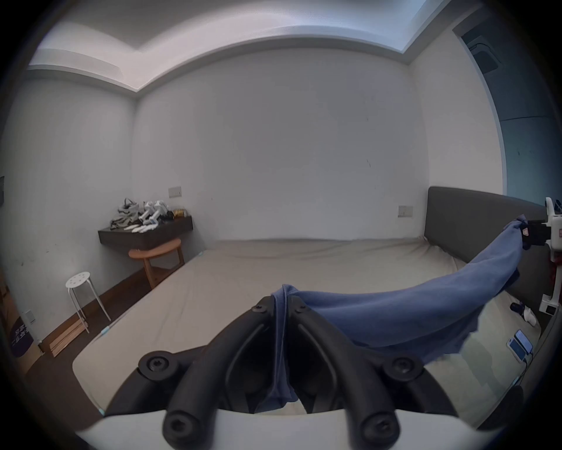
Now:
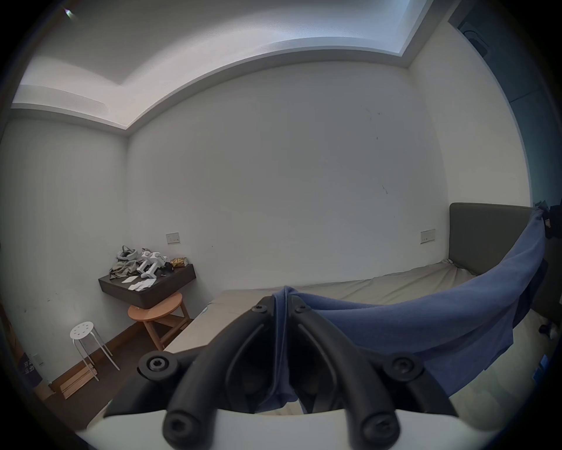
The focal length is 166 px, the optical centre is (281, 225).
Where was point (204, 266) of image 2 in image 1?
[202, 219]
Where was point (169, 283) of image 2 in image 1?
[169, 229]
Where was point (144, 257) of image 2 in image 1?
[147, 207]
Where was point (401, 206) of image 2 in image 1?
[381, 180]
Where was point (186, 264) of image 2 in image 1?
[186, 215]
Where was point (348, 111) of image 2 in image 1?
[345, 95]
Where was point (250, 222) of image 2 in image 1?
[249, 178]
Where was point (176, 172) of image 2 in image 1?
[184, 132]
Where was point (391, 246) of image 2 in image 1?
[369, 214]
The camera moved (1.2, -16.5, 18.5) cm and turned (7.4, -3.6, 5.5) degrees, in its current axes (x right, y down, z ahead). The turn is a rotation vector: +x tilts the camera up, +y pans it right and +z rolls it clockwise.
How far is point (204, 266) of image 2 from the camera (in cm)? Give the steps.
In image 1: (202, 219)
Lens distortion: too large to triangulate
Estimated depth ≈ 130.2 cm
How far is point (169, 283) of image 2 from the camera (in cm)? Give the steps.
In image 1: (169, 229)
Lens distortion: too large to triangulate
Estimated depth ≈ 100.8 cm
